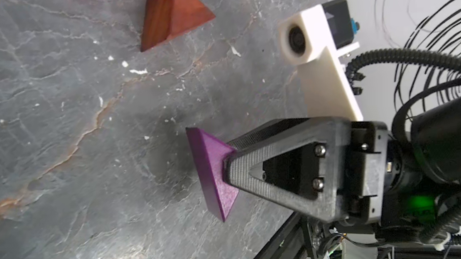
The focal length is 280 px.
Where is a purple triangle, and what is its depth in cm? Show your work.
Location: (209, 150)
Edge pixels: (208, 134), (229, 210)
Size in the image = √((229 - 208)² + (210 - 134)²) = 79 px
True size ≈ 4.5 cm
Distance from the camera = focal length × true size / size in the image = 280 × 4.5 / 79 = 15.9 cm
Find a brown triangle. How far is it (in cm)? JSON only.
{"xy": [176, 12], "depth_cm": 17.7}
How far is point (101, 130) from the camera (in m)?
0.160
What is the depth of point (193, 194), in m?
0.213
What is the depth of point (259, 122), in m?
0.307
